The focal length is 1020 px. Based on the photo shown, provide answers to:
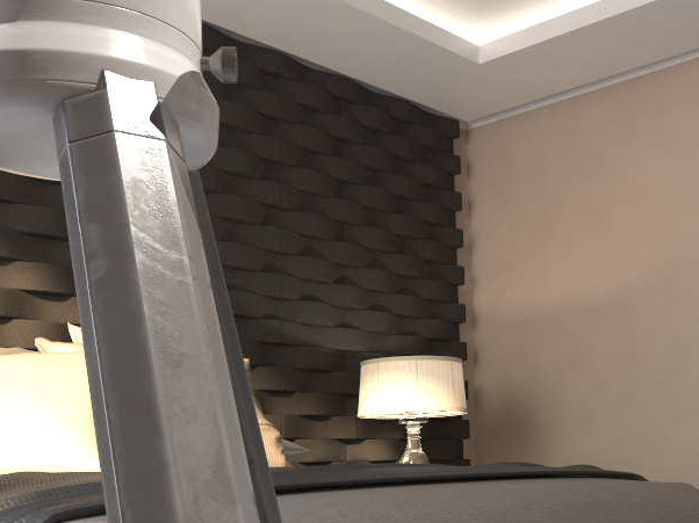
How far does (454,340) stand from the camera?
17.1 ft

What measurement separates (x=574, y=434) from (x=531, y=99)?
5.62 feet

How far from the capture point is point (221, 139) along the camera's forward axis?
173 inches

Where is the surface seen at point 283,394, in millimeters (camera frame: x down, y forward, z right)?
(565, 4421, -271)

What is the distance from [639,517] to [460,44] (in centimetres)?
291

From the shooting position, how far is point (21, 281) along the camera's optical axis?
372 centimetres

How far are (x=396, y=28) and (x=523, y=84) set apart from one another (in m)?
0.86

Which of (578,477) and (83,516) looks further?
(578,477)

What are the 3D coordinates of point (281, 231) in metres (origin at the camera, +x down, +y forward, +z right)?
(-0.13, 4.51, -0.28)

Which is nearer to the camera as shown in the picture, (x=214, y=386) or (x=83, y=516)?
(x=214, y=386)

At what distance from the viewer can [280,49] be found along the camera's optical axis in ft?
15.3

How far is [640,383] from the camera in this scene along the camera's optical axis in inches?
181

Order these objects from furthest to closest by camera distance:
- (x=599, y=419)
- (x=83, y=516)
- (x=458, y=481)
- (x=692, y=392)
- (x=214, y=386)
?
(x=599, y=419)
(x=692, y=392)
(x=458, y=481)
(x=83, y=516)
(x=214, y=386)

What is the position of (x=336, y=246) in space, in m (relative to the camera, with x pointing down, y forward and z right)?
(-0.07, 4.73, -0.05)

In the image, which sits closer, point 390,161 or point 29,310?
point 29,310

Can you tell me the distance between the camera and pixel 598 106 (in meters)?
5.00

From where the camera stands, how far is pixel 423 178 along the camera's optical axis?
5.23 m

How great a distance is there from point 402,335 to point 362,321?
250mm

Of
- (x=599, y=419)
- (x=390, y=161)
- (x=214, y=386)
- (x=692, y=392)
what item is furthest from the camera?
(x=390, y=161)

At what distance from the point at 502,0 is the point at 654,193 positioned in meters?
1.13

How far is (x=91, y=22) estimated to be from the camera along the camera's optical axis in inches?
15.3

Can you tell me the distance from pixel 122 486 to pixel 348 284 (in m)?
4.49

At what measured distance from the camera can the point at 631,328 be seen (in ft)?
15.4
